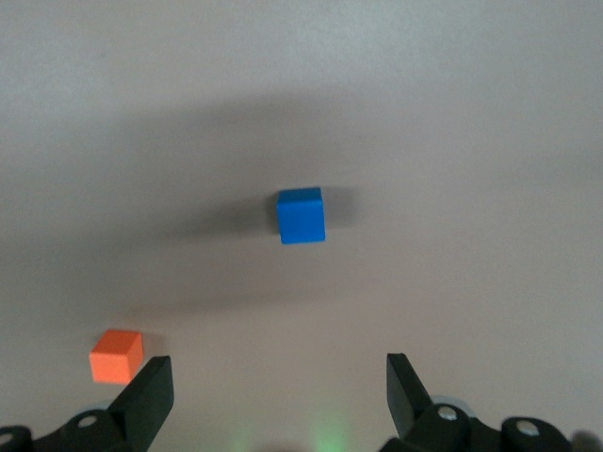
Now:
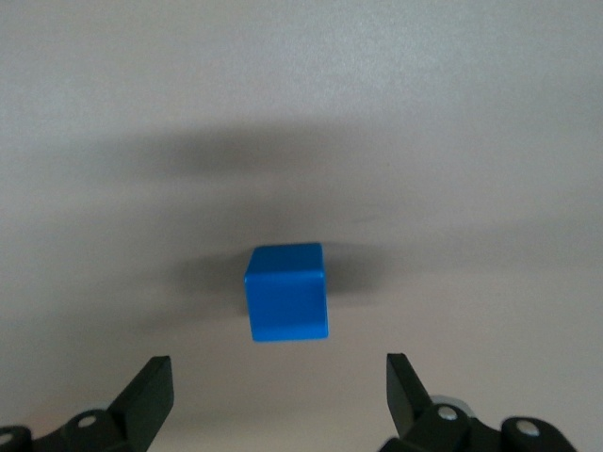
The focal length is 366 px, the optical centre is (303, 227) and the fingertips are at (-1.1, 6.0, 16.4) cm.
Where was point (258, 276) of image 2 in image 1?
[284, 204]
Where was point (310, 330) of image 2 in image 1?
[315, 236]
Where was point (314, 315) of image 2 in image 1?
[317, 227]
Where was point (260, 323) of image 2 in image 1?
[286, 232]
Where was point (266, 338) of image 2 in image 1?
[289, 242]
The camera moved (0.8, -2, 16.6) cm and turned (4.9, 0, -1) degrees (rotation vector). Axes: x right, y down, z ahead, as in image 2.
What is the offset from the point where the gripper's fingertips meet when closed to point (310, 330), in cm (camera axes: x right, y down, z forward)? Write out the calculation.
Match in image 1: (315, 236)
Lens distortion: small
Corrected for the turn = (315, 236) rotated by (-4.9, 0, 1) degrees = (315, 268)
Shift in y = 268 - 330 = -62 px
Pixels from centre = 268 - 227 = 41 px
Depth = (focal length · move down - pixels from centre · move ahead) / shift = (366 · (-2) - 41 · 16.6) / (-62) = (-732 - 680.6) / (-62) = -1412.6 / (-62) = 22.8 cm
Right of the camera = (x - centre x) · depth / focal length = (310 - 303) · 22.8 / 366 = 0.4 cm
Down from the camera = (y - centre y) · depth / focal length = (330 - 227) · 22.8 / 366 = 6.4 cm
Offset = (right, down, depth) - fingertips = (0.4, 6.4, 22.8) - (-1.1, 6.0, 16.4) = (1.5, 0.4, 6.4) cm
Between the fingers? no
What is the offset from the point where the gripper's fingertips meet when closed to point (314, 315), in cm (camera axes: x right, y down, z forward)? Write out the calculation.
Match in image 1: (317, 227)
Lens distortion: small
Corrected for the turn = (317, 227) rotated by (-4.9, 0, 1) degrees = (317, 259)
Shift in y = 259 - 315 = -56 px
Pixels from centre = 259 - 227 = 32 px
Depth = (focal length · move down - pixels from centre · move ahead) / shift = (366 · (-2) - 32 · 16.6) / (-56) = (-732 - 531.2) / (-56) = -1263.2 / (-56) = 22.6 cm
Right of the camera = (x - centre x) · depth / focal length = (314 - 303) · 22.6 / 366 = 0.7 cm
Down from the camera = (y - centre y) · depth / focal length = (315 - 227) · 22.6 / 366 = 5.4 cm
Offset = (right, down, depth) - fingertips = (0.7, 5.4, 22.6) - (-1.1, 6.0, 16.4) = (1.8, -0.6, 6.2) cm
Between the fingers? no
